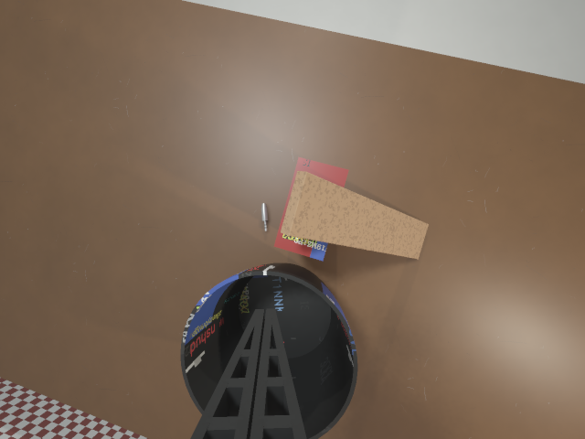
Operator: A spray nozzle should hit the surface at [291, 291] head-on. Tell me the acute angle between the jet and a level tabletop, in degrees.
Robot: 90
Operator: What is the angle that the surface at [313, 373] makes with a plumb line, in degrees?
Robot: 9
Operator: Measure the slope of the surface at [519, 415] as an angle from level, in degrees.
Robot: 0
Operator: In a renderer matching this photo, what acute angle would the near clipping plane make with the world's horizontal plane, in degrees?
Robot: 6
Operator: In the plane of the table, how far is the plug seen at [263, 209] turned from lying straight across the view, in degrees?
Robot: 85
